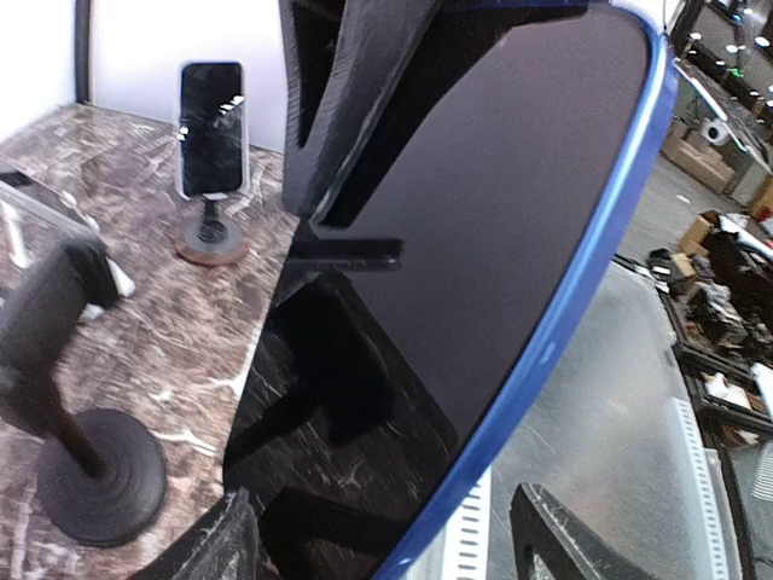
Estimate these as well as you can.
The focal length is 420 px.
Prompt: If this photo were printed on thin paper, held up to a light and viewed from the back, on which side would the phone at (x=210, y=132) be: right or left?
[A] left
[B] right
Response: B

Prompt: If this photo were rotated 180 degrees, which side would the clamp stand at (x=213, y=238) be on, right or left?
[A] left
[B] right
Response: B

